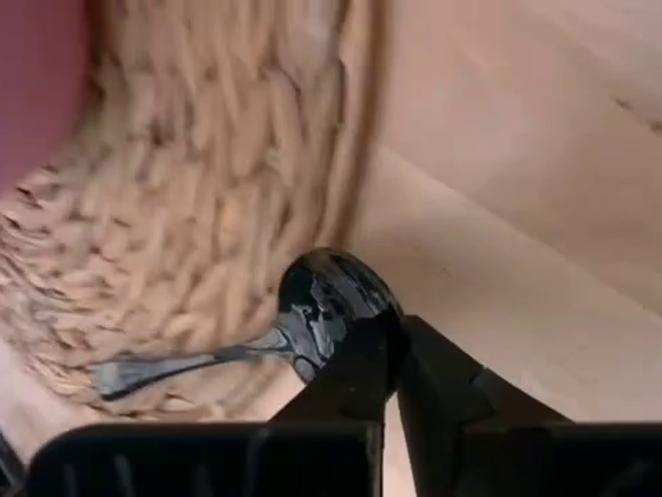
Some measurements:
Q: Could you estimate how far pixel x=258, y=171 is from the camera?
[A] 27.8 cm
[B] 19.8 cm
[C] 14.1 cm
[D] 39.0 cm
A: C
Q: Could you estimate how far pixel x=484, y=251 is from the camera?
[A] 19.5 cm
[B] 11.6 cm
A: B
Q: Could you estimate how far pixel x=73, y=232 is from the camera?
[A] 60.4 cm
[B] 20.5 cm
[C] 35.2 cm
A: B
Q: Could you estimate how far pixel x=486, y=395 is from the camera?
[A] 3.2 cm
[B] 6.4 cm
A: B
Q: Could you estimate how far pixel x=266, y=39 is from the camera?
[A] 3.4 cm
[B] 12.7 cm
[C] 6.6 cm
A: B
Q: Could you estimate how far pixel x=244, y=216 is from the camera?
[A] 8.8 cm
[B] 25.1 cm
[C] 14.9 cm
A: C
